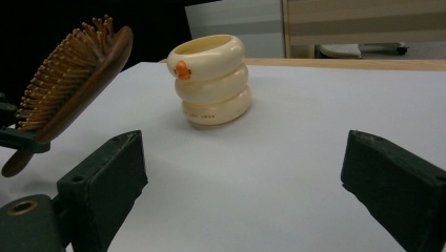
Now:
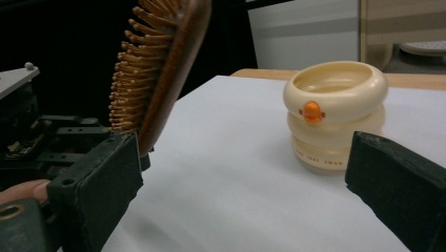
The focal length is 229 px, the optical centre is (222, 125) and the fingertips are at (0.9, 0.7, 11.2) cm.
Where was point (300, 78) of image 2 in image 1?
[184, 48]
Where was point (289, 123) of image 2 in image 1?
[176, 87]
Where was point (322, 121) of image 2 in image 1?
[190, 78]
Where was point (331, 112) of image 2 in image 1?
[196, 69]
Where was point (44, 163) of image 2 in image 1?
out of view
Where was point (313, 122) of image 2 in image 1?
[184, 79]
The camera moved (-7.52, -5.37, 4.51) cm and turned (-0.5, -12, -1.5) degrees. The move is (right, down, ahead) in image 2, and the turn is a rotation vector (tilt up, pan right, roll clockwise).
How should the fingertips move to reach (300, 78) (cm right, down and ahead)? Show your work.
In image 1: (184, 48)
Lens distortion: small
With the camera's turn undone = (184, 48) rotated by (0.5, 12, 1.5) degrees = (234, 46)
Shift in x = 234 − 300 = -66 px
Pixels from centre = 234 − 222 = 12 px
Depth = (focal length × move right − pixels from centre × move ahead) ÷ shift = (229 × (-7.52) − 12 × 4.51) ÷ (-66) = (-1722.08 − 54.12) ÷ (-66) = -1776.2 ÷ (-66) = 26.9 cm
Right of the camera = (x − centre x) × depth ÷ focal length = (300 − 222) × 26.9 ÷ 229 = 9.2 cm
Down from the camera = (y − centre y) × depth ÷ focal length = (78 − 125) × 26.9 ÷ 229 = -5.5 cm
Offset = (right, down, depth) − fingertips = (9.2, -5.5, 26.9) − (0.9, 0.7, 11.2) = (8.3, -6.2, 15.7) cm
If I closed now, would that point be between the fingertips? no
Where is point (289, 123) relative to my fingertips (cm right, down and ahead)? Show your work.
In image 1: (176, 87)
Lens distortion: small
With the camera's turn undone = (176, 87) rotated by (0.5, 12, 1.5) degrees = (226, 85)
Shift in x = 226 − 289 = -63 px
Pixels from centre = 226 − 222 = 4 px
Depth = (focal length × move right − pixels from centre × move ahead) ÷ shift = (229 × (-7.52) − 4 × 4.51) ÷ (-63) = (-1722.08 − 18.04) ÷ (-63) = -1740.12 ÷ (-63) = 27.6 cm
Right of the camera = (x − centre x) × depth ÷ focal length = (289 − 222) × 27.6 ÷ 229 = 8.1 cm
Down from the camera = (y − centre y) × depth ÷ focal length = (123 − 125) × 27.6 ÷ 229 = -0.2 cm
Offset = (right, down, depth) − fingertips = (8.1, -0.2, 27.6) − (0.9, 0.7, 11.2) = (7.2, -0.9, 16.4) cm
If I closed now, would that point be between the fingertips? no
